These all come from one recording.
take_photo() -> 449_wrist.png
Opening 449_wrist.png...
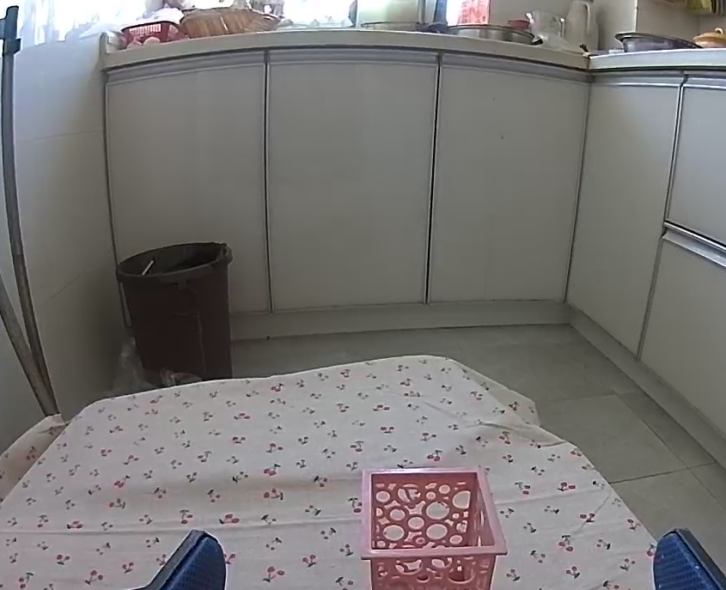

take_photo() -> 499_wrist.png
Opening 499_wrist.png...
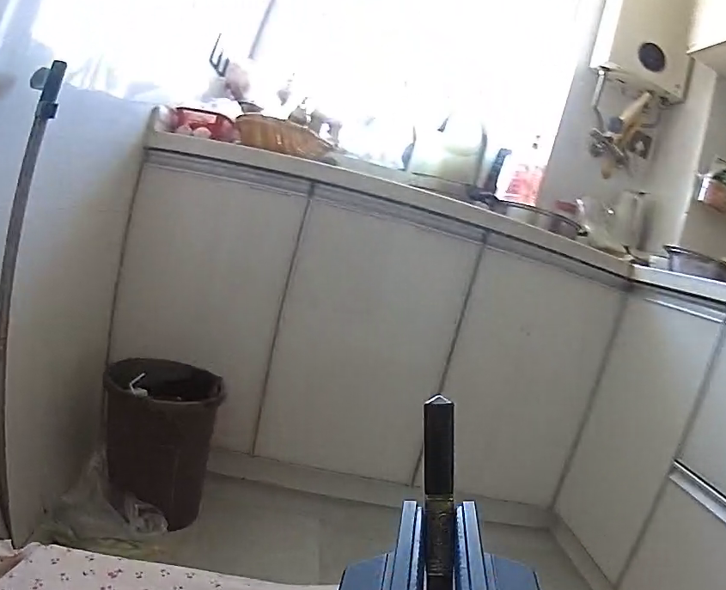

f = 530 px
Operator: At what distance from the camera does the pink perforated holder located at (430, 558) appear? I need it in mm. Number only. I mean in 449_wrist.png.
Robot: 254
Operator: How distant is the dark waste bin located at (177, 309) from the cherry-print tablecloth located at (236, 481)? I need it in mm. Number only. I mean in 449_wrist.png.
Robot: 647
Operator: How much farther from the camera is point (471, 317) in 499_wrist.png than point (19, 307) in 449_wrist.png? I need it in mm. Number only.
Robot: 522
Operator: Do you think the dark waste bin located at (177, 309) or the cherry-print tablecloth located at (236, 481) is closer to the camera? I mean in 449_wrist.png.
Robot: cherry-print tablecloth
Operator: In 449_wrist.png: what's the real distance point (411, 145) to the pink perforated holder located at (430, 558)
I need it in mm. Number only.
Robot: 1121
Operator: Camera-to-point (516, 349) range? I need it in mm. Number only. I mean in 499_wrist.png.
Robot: 1229
